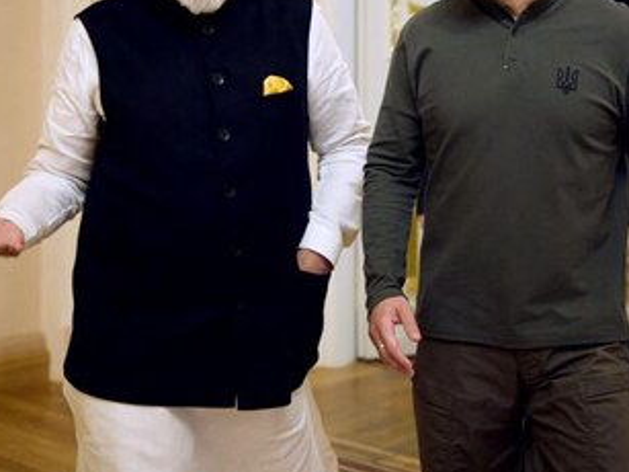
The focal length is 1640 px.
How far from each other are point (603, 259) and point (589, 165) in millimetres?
157

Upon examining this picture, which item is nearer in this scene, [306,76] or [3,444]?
[306,76]

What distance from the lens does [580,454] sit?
8.44 ft

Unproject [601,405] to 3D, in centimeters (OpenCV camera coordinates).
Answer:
(45, 27, 257)

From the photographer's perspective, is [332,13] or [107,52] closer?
[107,52]

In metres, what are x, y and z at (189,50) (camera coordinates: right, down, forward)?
(-0.21, -0.31, 2.72)

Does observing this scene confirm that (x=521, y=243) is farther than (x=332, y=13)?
No

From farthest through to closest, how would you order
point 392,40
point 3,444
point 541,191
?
point 392,40, point 3,444, point 541,191

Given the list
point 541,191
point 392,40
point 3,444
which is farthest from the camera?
point 392,40

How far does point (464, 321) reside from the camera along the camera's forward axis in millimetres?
2633

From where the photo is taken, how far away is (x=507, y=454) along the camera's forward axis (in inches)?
106

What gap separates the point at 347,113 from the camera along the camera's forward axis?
289 cm

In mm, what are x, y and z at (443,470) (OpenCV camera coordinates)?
(211, 383, 2677)

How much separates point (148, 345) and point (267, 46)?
21.2 inches

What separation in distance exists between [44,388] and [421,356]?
3.10 metres

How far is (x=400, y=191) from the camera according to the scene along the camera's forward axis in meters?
2.75

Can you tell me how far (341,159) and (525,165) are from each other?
0.41 meters

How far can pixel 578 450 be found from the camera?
257 centimetres

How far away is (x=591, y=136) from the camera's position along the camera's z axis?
2580 millimetres

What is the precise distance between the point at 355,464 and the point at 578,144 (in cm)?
221

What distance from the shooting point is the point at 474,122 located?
8.50ft

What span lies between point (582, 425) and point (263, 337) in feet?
1.79

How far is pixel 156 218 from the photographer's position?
2.68m
